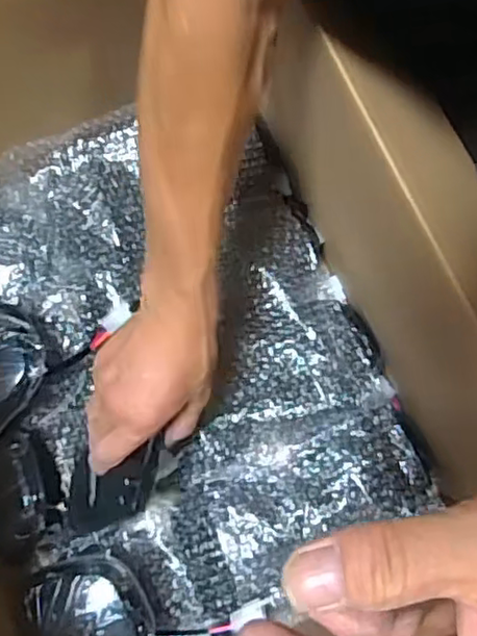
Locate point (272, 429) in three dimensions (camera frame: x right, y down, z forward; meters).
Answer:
(0.035, 0.106, 0.641)

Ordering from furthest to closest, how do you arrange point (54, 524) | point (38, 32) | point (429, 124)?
point (54, 524), point (38, 32), point (429, 124)

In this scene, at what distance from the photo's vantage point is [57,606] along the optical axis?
593 mm

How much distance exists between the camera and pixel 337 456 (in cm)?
63.5

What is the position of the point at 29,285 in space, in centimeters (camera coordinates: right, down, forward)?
(-21.0, -3.6, 68.7)

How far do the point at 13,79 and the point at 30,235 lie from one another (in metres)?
0.177

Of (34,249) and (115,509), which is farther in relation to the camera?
(34,249)

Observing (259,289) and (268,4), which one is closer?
(268,4)

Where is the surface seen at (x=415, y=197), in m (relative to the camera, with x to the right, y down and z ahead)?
(0.111, -0.076, 0.396)

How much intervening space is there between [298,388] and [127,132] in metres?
0.328

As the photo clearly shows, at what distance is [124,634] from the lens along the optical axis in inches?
22.95

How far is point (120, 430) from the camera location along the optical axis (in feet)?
1.644

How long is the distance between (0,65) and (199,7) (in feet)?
0.914

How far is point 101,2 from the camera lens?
512 mm

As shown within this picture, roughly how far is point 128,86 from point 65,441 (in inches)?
13.86

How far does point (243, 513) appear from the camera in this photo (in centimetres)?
63.5

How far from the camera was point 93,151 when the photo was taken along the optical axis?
2.289 ft

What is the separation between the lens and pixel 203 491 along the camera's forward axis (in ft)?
2.119

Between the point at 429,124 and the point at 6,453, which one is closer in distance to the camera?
the point at 429,124

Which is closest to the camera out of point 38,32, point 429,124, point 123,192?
point 429,124

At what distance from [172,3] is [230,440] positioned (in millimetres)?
413

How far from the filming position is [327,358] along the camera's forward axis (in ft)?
2.103

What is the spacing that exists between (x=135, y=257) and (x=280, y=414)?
218 millimetres
